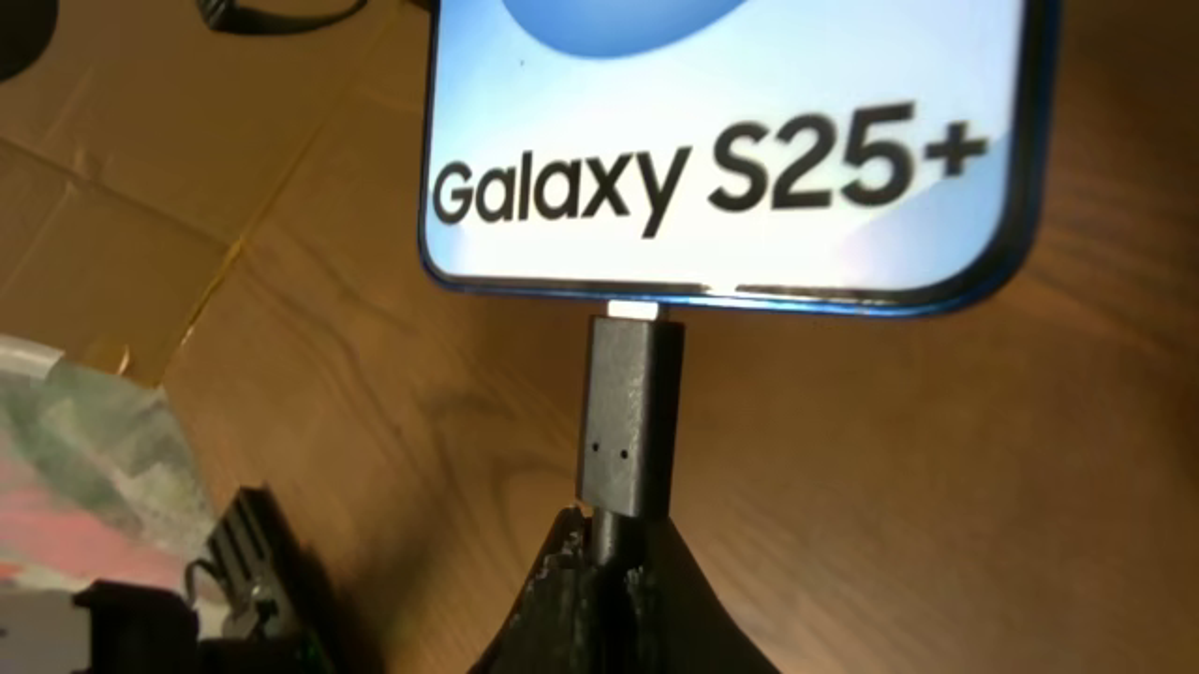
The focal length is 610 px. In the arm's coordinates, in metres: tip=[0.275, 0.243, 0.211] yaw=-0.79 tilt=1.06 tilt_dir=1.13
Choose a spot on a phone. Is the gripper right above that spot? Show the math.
Phone: pixel (718, 152)
Where the gripper would land: (866, 640)
Error right in the picture: about 0.039 m (measured parallel to the ground, though from here the point appears left of the landing spot)
Error up in the picture: about 0.033 m
Picture right, in the arm's axes = (cos(yaw), sin(yaw)) = (cos(-0.79), sin(-0.79)) = (0.704, -0.710)
Picture up, in the arm's axes = (-sin(yaw), cos(yaw)) = (0.710, 0.704)
Move = error right * picture right + error up * picture up = 0.039 * (0.704, -0.710) + 0.033 * (0.710, 0.704) = (0.051, -0.004) m
New position = tip + move = (0.275, 0.243) + (0.051, -0.004) = (0.326, 0.239) m
Distance to move = sqrt(0.051^2 + (-0.004)^2) = 0.051 m
Lined up (within 0.02 m)? 0.051 >= 0.02, so no
